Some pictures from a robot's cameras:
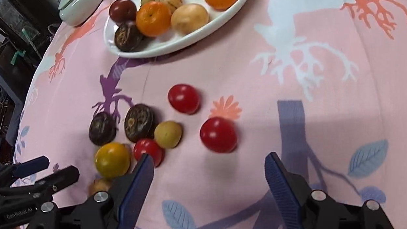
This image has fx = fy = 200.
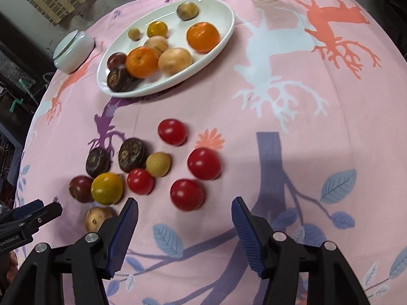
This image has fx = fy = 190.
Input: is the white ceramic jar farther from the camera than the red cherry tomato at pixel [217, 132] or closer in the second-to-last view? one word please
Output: farther
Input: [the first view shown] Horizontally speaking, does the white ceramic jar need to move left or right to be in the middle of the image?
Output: right
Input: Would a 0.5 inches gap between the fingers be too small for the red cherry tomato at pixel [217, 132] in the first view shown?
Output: yes
